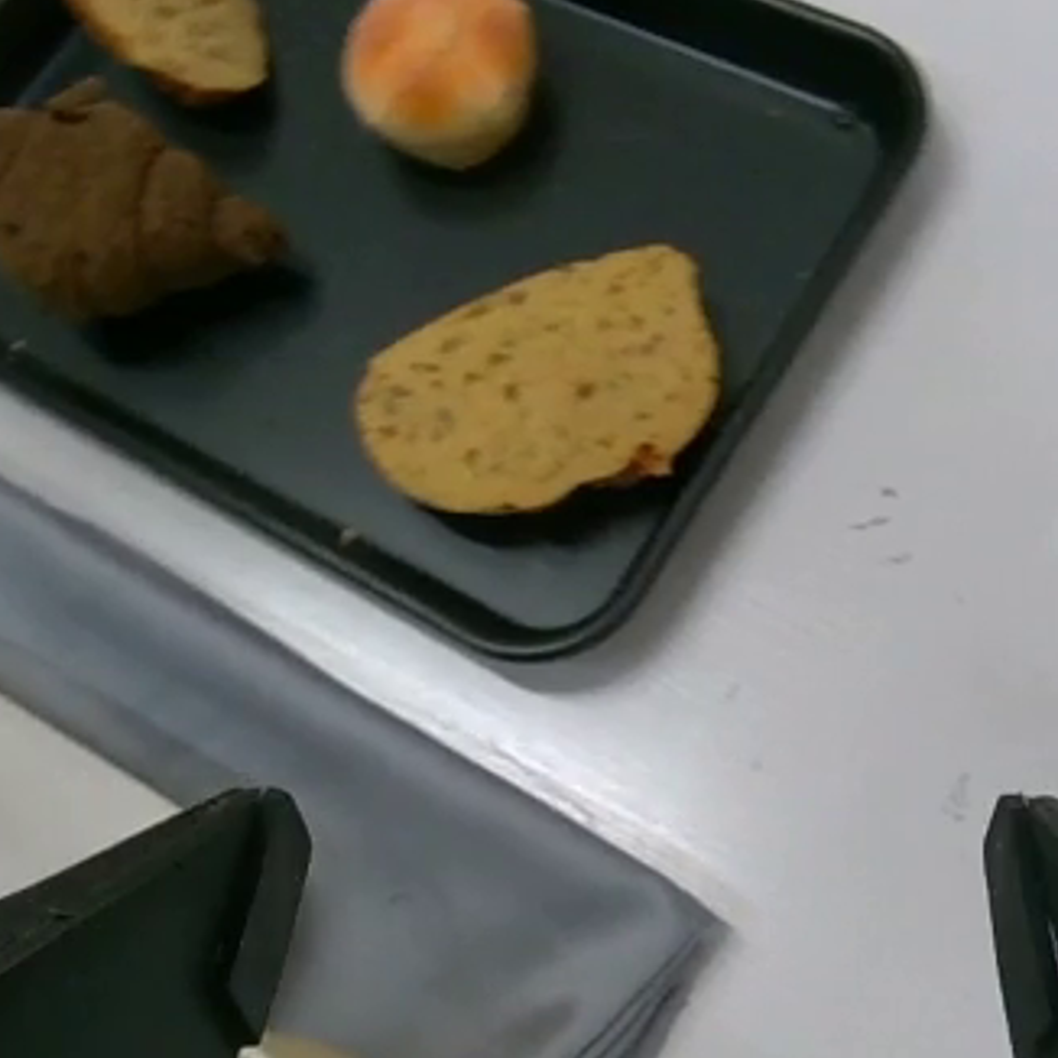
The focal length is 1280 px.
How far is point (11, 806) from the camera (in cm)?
36.9
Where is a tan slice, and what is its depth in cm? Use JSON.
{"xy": [563, 384], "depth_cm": 38.5}
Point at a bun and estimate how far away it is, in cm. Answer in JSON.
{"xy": [439, 53], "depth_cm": 41.2}
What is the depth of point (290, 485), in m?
0.42
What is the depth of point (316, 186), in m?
0.45
